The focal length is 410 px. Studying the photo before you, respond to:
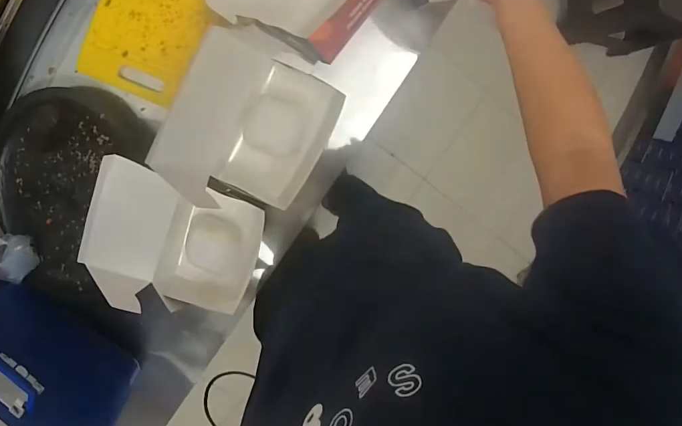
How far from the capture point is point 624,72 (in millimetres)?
1354

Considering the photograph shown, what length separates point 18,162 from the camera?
54.1 centimetres

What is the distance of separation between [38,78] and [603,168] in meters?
0.803

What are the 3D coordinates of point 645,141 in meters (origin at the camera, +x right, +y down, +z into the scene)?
(1.194, -0.239, 1.265)

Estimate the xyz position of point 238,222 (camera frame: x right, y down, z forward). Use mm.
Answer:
(-156, 17, 618)

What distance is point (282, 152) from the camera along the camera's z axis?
58.4 centimetres

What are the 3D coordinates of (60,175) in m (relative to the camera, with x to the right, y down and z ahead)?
(-0.459, -0.049, 0.558)

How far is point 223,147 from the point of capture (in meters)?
0.524

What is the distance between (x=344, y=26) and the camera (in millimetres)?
464

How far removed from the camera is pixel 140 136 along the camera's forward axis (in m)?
0.544

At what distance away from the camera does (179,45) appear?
0.534 m

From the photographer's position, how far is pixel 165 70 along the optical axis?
54.5 centimetres

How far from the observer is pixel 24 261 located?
52.5 cm
